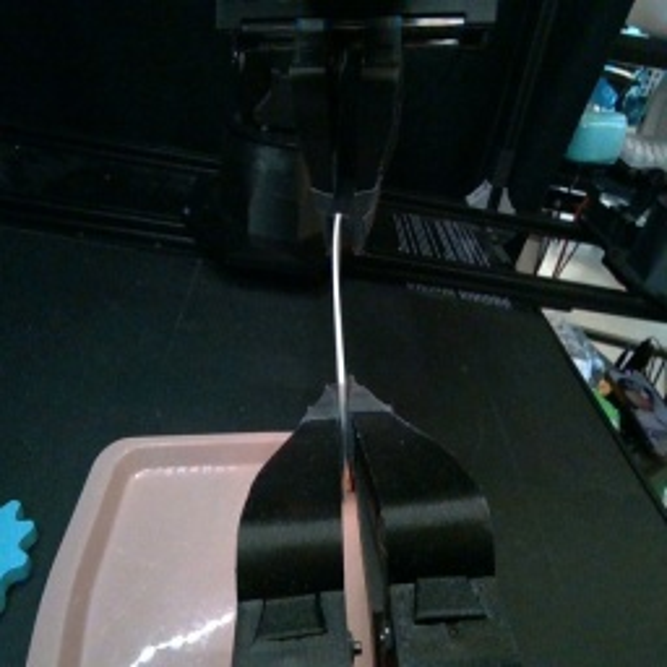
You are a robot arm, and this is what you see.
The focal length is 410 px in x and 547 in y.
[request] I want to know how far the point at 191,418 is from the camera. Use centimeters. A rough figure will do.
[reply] 30 cm
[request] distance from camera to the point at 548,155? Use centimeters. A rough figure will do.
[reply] 59 cm
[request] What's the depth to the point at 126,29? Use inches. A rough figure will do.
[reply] 21 in
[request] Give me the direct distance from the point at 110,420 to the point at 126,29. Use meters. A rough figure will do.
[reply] 0.44 m
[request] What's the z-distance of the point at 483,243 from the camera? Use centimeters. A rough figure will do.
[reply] 58 cm
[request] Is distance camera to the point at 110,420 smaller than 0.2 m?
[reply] no
